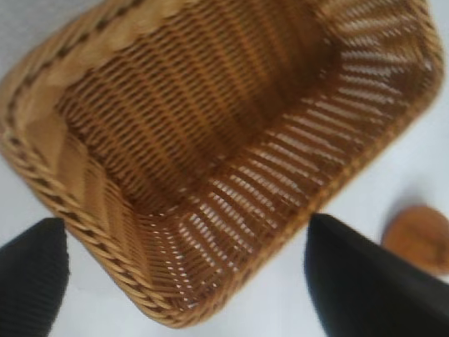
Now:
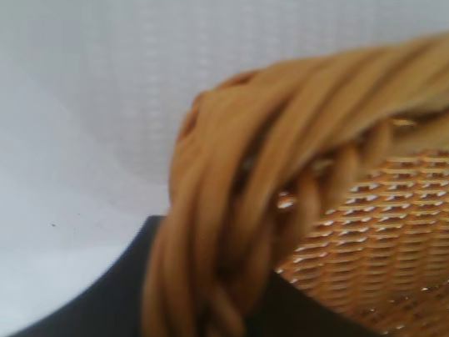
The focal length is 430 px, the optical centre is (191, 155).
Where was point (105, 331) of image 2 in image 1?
on the gripper
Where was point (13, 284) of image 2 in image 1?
out of view
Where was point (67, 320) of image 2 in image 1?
on the gripper
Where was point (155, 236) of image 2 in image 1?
on the gripper
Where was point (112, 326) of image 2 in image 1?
on the gripper
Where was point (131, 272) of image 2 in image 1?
on the gripper
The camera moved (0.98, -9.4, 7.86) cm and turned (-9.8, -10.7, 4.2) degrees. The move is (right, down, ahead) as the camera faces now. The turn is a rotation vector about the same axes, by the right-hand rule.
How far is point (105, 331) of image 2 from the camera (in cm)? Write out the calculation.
In image 1: it moves with the camera, so can't triangulate
Estimated depth ≈ 6.3 cm
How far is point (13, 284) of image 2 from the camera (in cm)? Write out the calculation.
In image 1: out of view, so can't triangulate
Estimated depth ≈ 22.9 cm
